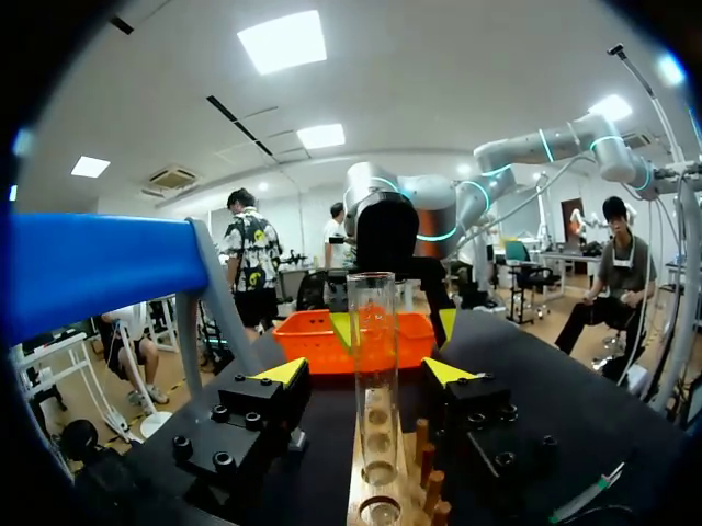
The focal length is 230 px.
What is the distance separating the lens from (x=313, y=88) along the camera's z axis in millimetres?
1694

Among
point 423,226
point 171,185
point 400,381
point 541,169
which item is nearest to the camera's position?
point 400,381

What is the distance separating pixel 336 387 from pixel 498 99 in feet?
10.06

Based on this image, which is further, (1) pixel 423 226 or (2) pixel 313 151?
(2) pixel 313 151

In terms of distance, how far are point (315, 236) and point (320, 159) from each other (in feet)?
6.68

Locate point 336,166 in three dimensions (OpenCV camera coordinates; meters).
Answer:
(-0.464, -1.926, 3.807)

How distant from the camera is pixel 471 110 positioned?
212.0 centimetres

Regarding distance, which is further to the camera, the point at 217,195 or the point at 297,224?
the point at 297,224

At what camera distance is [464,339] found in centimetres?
48.2

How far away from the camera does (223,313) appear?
19.1 cm

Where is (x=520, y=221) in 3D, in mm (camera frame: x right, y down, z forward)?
(4166, -1385, 5013)

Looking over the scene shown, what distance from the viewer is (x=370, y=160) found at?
3.66 m

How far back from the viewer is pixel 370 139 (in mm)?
3055

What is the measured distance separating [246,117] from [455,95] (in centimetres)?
233.5

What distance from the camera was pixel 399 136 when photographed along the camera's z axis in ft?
9.84

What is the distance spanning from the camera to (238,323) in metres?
0.20

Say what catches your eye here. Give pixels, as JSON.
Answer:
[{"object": "wooden rack", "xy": [378, 488]}, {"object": "clear test tube", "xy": [373, 318]}]

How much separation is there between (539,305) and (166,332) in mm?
5512
